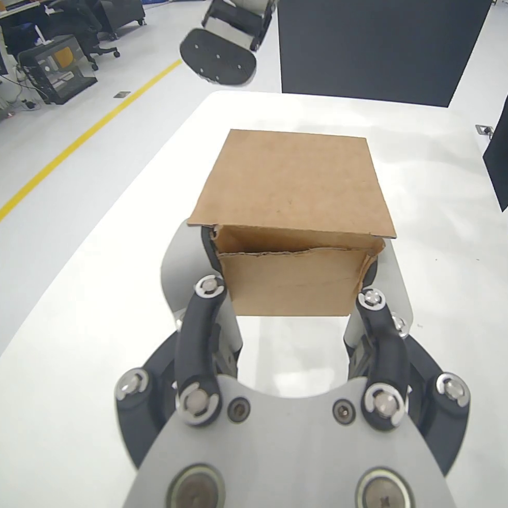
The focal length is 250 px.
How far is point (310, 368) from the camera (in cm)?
24.7
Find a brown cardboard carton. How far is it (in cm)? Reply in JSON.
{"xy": [290, 184], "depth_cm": 11.4}
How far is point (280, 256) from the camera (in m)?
0.103
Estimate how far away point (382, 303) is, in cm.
8.4
